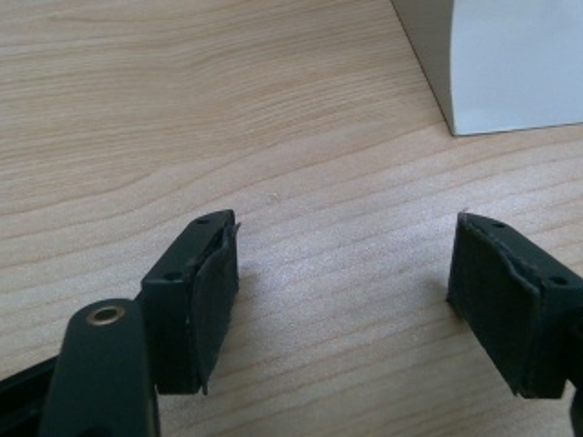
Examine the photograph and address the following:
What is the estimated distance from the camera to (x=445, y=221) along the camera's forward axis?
0.116 meters

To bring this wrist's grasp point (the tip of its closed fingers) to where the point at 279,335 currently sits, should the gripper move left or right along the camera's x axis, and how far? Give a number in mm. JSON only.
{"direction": "left", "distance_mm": 18}

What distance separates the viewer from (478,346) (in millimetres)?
98

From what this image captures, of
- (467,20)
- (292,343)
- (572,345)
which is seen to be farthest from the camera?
(467,20)

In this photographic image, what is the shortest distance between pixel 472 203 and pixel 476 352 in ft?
0.148

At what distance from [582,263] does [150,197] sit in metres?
0.128

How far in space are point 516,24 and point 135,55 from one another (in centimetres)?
15.7

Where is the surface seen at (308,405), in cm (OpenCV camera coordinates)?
(0.4, 4.4, 9.2)

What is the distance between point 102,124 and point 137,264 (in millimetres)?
57

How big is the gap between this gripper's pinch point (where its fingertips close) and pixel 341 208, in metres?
0.012

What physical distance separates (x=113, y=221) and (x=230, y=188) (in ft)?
0.117

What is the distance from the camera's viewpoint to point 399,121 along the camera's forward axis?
0.136 meters

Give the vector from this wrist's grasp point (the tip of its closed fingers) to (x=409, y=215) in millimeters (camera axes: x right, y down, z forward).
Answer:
(21, -7, 5)

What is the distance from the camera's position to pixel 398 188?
0.122 m

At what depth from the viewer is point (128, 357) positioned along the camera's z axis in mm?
56

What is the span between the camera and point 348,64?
15.2cm

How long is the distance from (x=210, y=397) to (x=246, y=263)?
0.035m

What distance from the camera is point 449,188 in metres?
0.122

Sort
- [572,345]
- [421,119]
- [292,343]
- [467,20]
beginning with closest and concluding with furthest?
[572,345] → [292,343] → [421,119] → [467,20]

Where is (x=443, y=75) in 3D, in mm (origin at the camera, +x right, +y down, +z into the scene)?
(54, -50, 137)

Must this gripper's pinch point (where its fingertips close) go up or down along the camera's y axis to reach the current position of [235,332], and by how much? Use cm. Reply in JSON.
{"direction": "down", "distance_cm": 2.3}

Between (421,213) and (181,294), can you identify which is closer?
(181,294)

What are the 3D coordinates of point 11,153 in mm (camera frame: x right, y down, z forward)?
(-93, -21, 133)

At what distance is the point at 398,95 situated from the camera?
143 millimetres

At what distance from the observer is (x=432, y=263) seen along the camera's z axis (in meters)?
0.109

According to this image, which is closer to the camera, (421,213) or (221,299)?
(221,299)
